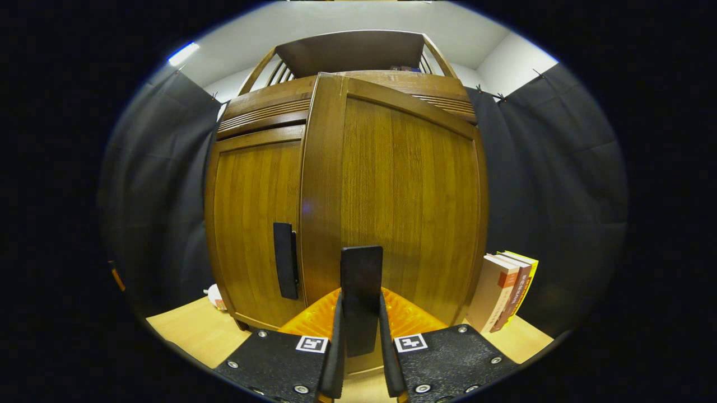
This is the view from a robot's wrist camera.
1. Please compute the straight-line distance between the point at (249, 191) and the cabinet at pixel (392, 184). [inches]
6.0 in
2. What's the distance to the cabinet at pixel (392, 184) from the camera position in inches?
5.6 in
3. What is the depth value of the point at (249, 191) in inches?
6.8 in
4. How far back from the lens is the point at (436, 276) in inches?
6.3 in
5. The point at (427, 220) or the point at (326, 168), farther from camera?
the point at (427, 220)
6. Are the camera and the point at (345, 106) separated by more than 3 in? Write 1 for yes and 0 for no.
1
7. What depth does the camera see the point at (326, 221) at in inches?
4.8 in
8. 3.2 in — is the point at (234, 154) closer than that to the camera? Write 1 for yes and 0 for no.
0
